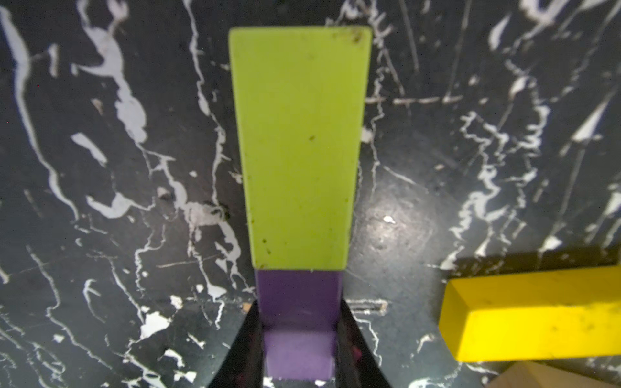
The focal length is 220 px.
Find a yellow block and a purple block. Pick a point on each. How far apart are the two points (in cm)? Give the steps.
Yellow block: pixel (540, 316), depth ≈ 7.6 cm
Purple block: pixel (298, 295), depth ≈ 7.4 cm
Gap across the image ≈ 8.5 cm
Depth gap = 7.6 - 7.4 = 0.2 cm
Straight-line distance = √(gap across the image² + depth gap²) = √(8.5² + 0.2²) = 8.5 cm
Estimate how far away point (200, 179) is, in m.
0.074
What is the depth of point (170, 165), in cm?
7.2
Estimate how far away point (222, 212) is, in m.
0.079
